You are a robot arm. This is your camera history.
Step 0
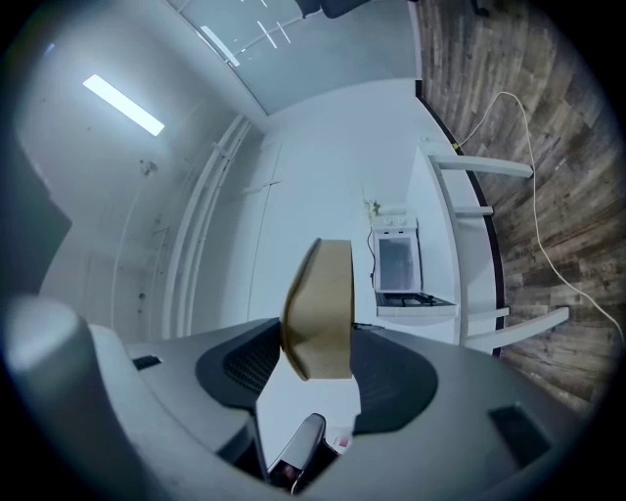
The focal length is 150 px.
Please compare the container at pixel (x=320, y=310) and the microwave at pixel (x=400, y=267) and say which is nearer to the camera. container
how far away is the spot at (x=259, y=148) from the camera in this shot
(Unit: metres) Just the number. 2.44
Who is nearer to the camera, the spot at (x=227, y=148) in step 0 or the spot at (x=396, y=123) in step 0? spot at (x=396, y=123) in step 0
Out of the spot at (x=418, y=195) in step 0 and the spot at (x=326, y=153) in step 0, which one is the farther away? spot at (x=326, y=153) in step 0
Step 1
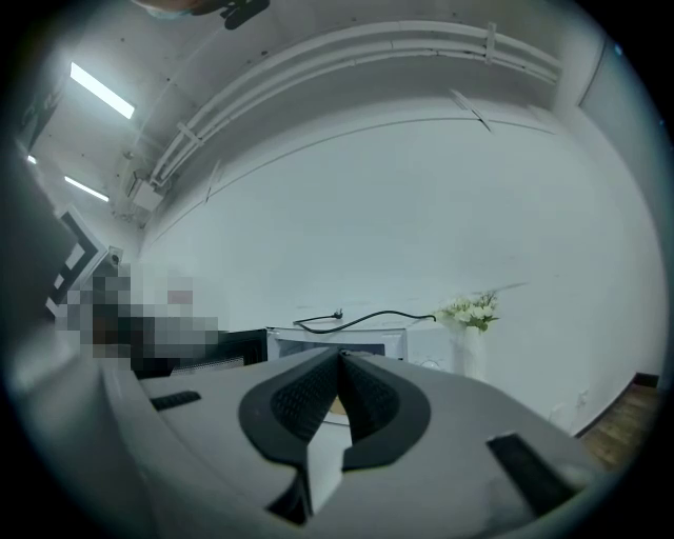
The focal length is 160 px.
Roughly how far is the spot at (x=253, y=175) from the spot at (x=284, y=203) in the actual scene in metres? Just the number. 0.65
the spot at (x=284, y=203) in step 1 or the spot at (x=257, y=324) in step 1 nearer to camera spot at (x=257, y=324) in step 1
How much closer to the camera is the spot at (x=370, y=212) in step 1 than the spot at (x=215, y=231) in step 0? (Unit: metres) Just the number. 1.43
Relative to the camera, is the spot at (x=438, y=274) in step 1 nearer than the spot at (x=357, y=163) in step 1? Yep
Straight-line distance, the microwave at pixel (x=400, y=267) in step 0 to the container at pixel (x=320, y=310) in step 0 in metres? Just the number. 0.90
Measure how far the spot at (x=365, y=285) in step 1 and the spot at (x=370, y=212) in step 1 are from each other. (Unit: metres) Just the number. 0.38
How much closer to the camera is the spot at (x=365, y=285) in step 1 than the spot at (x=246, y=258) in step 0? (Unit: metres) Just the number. 1.03
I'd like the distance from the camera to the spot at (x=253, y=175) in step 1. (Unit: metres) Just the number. 1.25
